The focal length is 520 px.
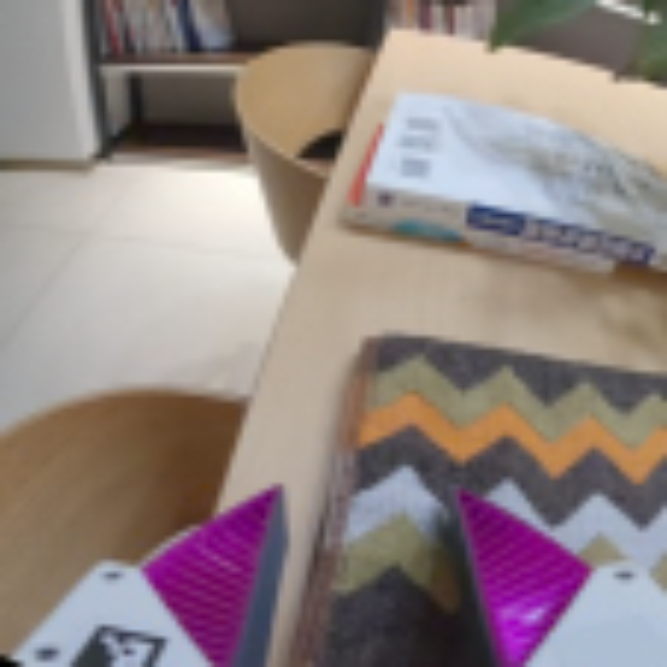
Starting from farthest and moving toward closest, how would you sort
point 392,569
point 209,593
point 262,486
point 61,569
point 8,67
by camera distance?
point 8,67 > point 61,569 > point 262,486 > point 392,569 > point 209,593

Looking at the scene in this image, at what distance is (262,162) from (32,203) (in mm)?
1628

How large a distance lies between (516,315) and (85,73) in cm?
194.1

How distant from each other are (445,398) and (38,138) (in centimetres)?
215.3

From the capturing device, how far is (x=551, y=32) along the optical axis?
1.480 m

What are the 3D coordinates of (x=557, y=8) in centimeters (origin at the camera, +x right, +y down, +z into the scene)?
(16.0, -23.1, 29.1)

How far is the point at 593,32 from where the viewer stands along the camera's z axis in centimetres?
143.3

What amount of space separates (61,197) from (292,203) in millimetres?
1603

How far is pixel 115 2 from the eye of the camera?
4.981 ft

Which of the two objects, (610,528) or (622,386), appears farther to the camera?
(622,386)

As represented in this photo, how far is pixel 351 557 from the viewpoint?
6.86 inches

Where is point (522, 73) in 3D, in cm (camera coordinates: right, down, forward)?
(26.9, -37.0, 63.9)

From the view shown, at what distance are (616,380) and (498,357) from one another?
6.4 centimetres

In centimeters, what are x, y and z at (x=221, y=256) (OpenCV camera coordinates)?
(-33.2, -22.2, 148.9)

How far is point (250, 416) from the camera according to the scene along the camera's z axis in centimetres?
23.9

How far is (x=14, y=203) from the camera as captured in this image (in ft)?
5.544

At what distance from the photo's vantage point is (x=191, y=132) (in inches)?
78.11

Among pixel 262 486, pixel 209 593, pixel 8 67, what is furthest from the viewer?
pixel 8 67

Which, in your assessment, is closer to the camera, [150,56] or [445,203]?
[445,203]

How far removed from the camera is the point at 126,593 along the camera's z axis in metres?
0.094

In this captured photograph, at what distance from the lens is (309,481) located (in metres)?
0.215

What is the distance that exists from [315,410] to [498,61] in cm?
67.0

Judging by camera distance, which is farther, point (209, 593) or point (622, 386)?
point (622, 386)
